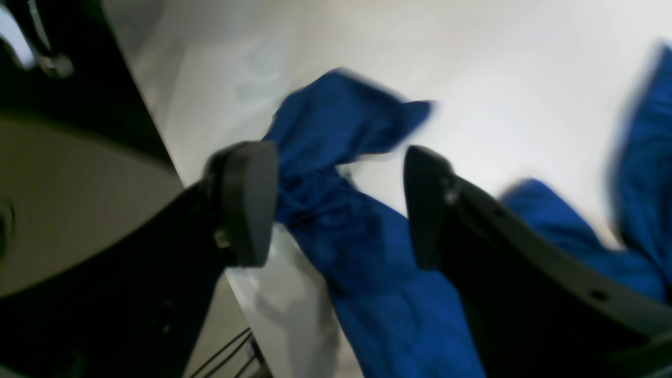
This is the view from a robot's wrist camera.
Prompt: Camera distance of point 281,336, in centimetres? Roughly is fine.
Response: 25 centimetres, roughly.

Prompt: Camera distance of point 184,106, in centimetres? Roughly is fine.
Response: 29 centimetres, roughly.

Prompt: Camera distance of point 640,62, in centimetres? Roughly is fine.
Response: 20 centimetres, roughly.

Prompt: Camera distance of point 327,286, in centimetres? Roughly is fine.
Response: 24 centimetres, roughly.

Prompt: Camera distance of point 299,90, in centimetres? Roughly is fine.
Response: 25 centimetres, roughly.

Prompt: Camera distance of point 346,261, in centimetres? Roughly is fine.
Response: 23 centimetres, roughly.

